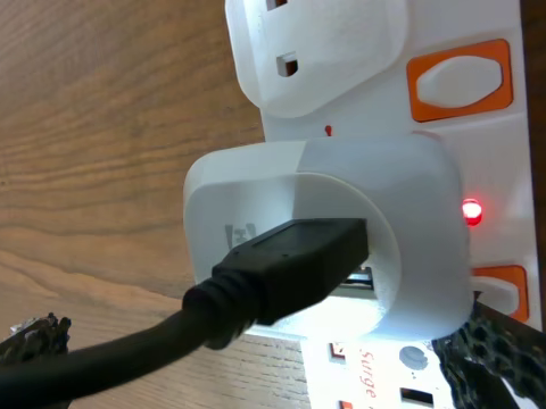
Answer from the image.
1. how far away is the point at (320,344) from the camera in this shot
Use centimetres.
12.5 cm.
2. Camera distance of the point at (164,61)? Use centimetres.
15.8 cm.
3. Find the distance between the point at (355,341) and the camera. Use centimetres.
8.3 cm.
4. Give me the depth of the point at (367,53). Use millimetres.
93 mm.
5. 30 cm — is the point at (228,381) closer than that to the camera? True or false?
True.
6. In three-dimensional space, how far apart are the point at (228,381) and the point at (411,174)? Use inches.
6.1 in.
